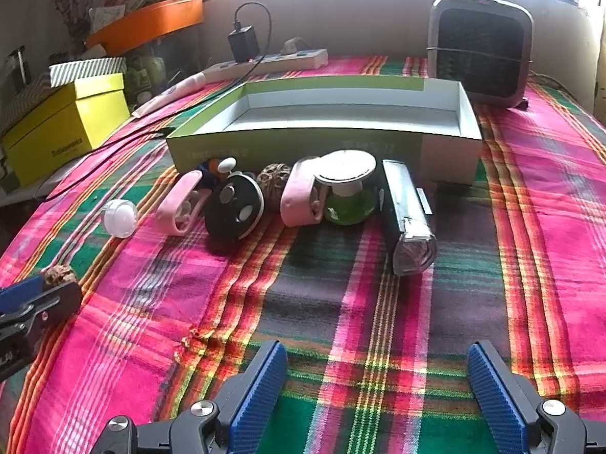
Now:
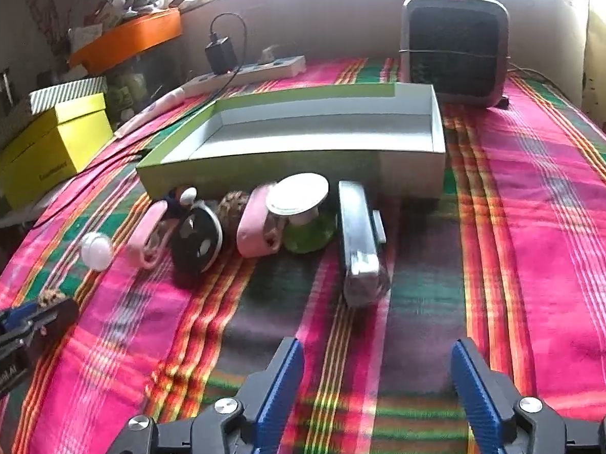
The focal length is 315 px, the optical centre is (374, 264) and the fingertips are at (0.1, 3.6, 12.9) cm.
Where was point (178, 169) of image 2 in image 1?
[213, 140]
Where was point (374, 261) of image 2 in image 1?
[425, 228]
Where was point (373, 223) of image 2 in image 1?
[419, 197]
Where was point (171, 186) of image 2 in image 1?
[204, 158]
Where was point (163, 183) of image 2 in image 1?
[194, 155]
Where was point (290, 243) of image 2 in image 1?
[331, 215]
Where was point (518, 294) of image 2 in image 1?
[549, 272]
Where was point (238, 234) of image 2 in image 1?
[282, 202]
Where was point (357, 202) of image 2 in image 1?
[401, 178]
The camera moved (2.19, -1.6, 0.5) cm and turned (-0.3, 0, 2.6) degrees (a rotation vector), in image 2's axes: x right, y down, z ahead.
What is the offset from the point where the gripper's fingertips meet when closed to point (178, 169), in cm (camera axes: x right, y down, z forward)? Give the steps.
In image 1: (213, 140)
Lens distortion: too large to triangulate
Depth by eye: about 19.4 cm
Right of the camera: about -14.6 cm
Down from the camera: about -7.1 cm
From the fingertips = (right, down, depth) - fingertips = (-14.6, -7.1, 19.4) - (0.1, 3.6, 12.9) = (-14.7, -10.7, 6.5) cm
Would the fingertips close on that exact spot? no
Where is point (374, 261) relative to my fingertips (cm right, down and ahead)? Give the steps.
In image 1: (425, 228)
Lens distortion: small
Without the rotation = (425, 228) rotated by (0.3, 0, -2.6) degrees = (423, 224)
Parallax in x = 423 - 374 = 49 px
Pixels from centre = 423 - 374 = 49 px
Depth = (focal length * move right - pixels from centre * move ahead) / parallax = (315 * 2.19 - 49 * 0.5) / 49 = (689.85 - 24.5) / 49 = 665.35 / 49 = 13.6 cm
Right of the camera = (x - centre x) * depth / focal length = (374 - 374) * 13.6 / 315 = 0.0 cm
Down from the camera = (y - centre y) * depth / focal length = (261 - 264) * 13.6 / 315 = -0.1 cm
From the fingertips = (right, down, depth) - fingertips = (0.0, -0.1, 13.6) - (0.1, 3.6, 12.9) = (-0.1, -3.7, 0.7) cm
Would the fingertips close on that exact spot? no
